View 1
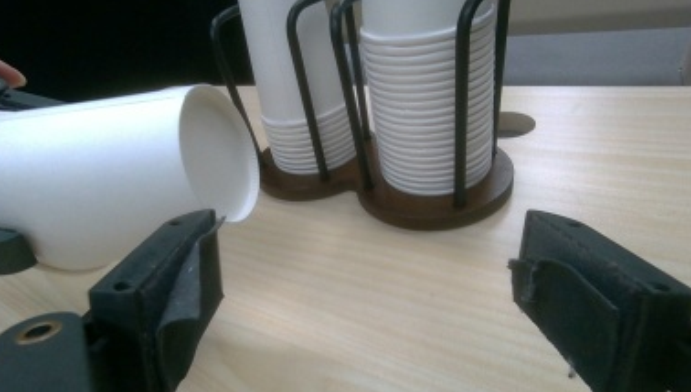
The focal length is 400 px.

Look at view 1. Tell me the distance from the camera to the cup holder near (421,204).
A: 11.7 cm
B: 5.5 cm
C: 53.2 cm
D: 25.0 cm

D: 25.0 cm

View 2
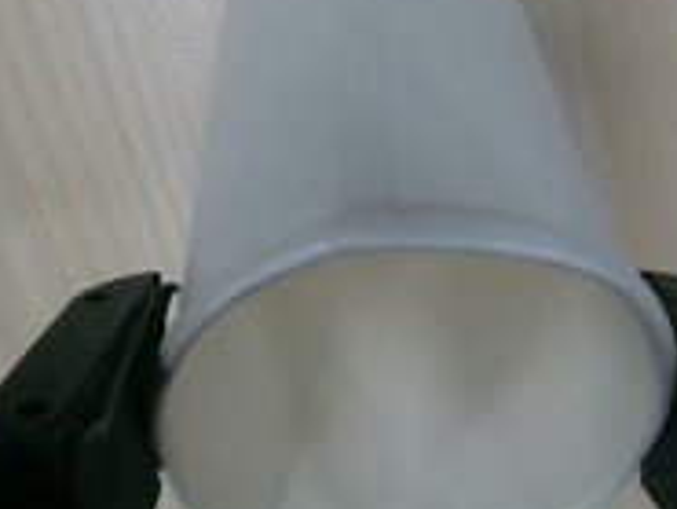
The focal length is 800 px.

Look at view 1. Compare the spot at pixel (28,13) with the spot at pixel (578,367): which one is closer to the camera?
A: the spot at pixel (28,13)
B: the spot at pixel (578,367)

B: the spot at pixel (578,367)

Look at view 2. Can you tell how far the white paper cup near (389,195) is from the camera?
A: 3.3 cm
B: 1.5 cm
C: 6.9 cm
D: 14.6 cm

C: 6.9 cm

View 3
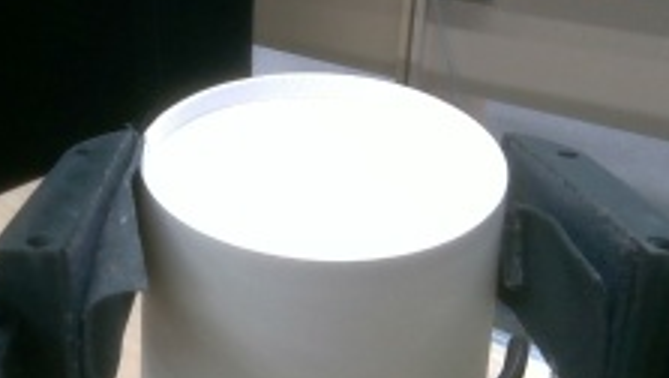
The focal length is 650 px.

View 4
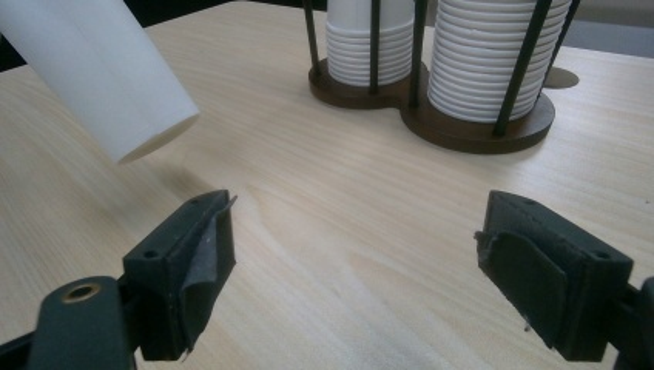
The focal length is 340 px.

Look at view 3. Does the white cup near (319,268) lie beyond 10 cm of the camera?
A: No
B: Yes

A: No

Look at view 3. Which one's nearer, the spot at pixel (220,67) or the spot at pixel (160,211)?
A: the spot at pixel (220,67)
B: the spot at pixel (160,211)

B: the spot at pixel (160,211)

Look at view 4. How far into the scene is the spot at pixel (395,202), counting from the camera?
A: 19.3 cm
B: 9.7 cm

A: 19.3 cm

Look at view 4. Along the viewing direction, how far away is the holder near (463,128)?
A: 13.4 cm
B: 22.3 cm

B: 22.3 cm

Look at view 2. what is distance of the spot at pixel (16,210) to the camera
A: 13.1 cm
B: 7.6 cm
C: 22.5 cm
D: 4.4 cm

C: 22.5 cm

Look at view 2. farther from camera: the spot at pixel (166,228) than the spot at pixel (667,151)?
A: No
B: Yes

B: Yes

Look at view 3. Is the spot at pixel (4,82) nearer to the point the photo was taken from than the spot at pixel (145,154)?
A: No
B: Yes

A: No

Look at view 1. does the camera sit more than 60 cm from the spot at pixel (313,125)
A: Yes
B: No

B: No

